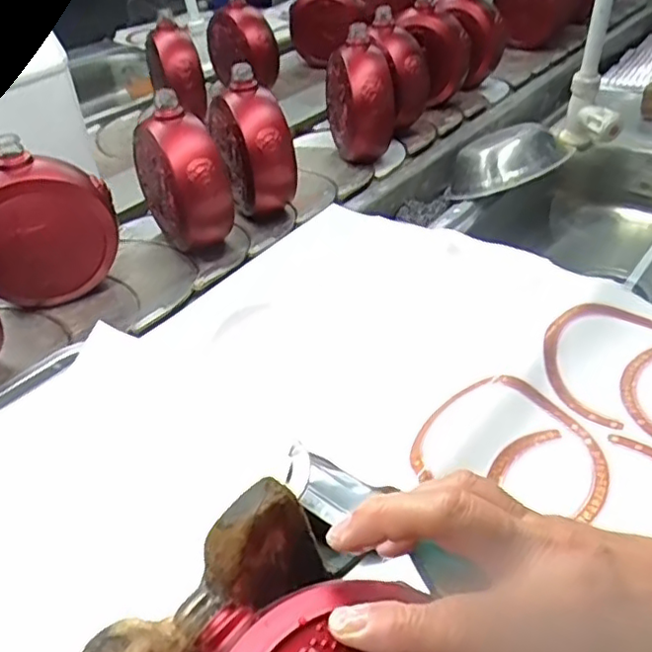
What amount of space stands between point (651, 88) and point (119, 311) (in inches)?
31.88

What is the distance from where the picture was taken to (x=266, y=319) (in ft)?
2.029

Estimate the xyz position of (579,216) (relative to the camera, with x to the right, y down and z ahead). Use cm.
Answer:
(35.0, -15.1, 87.0)

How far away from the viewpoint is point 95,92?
1.481m

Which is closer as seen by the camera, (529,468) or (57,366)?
(529,468)

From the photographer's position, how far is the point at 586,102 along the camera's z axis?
0.856m

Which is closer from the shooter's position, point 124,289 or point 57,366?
point 57,366

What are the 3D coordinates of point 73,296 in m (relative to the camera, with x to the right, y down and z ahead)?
(-0.250, -0.029, 0.623)

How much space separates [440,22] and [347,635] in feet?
3.198

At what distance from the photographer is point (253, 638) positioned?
8.93 inches

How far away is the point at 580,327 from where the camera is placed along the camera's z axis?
0.556m

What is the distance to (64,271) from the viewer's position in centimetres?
60.0

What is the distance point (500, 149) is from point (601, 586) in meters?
0.688

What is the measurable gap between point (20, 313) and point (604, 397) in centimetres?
57.2

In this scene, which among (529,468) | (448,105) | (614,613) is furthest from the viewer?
(448,105)

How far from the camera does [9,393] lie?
0.474 meters

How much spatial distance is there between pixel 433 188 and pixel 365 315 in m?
0.270

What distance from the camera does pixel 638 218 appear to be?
84.1cm

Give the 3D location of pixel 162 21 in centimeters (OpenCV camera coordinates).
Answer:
(-24.5, -45.6, 94.4)

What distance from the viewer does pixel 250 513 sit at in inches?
10.60

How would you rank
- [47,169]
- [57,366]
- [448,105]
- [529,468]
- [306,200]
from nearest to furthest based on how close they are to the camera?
[529,468] → [57,366] → [47,169] → [306,200] → [448,105]

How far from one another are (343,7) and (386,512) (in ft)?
3.775

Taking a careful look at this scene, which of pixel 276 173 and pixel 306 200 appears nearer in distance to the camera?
pixel 276 173
